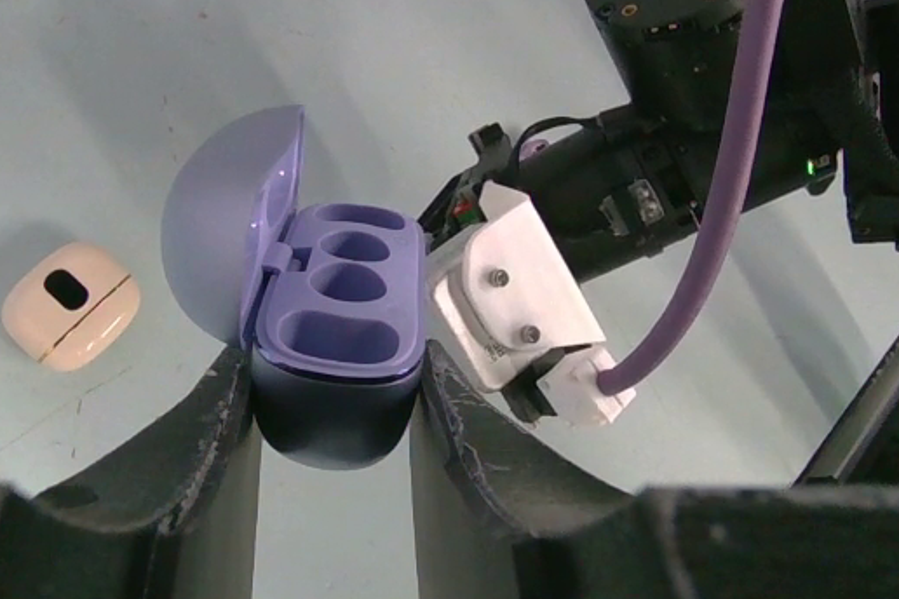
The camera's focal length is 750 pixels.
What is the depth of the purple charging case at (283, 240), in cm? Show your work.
True size: about 5.8 cm
Edge pixels: (215, 135), (404, 427)
Size in the image = sqrt((404 - 215)^2 + (427 - 135)^2) = 348 px
Distance = focal length * true size / size in the image = 750 * 5.8 / 348 = 12.5 cm
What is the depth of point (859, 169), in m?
0.229
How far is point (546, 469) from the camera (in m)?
0.083
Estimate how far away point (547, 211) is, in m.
0.283
